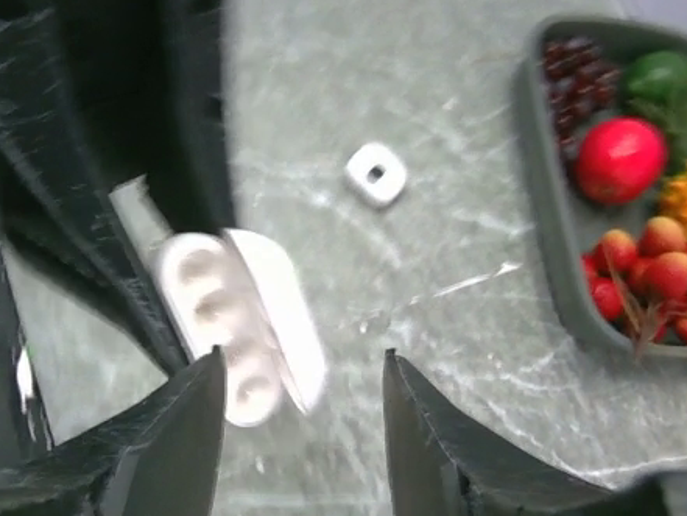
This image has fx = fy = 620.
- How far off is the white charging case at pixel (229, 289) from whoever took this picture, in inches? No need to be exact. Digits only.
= 8
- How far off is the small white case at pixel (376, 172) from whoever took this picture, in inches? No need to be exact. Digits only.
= 22
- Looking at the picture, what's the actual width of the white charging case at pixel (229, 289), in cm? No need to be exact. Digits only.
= 4
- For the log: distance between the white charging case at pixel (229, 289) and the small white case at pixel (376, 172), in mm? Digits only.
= 384
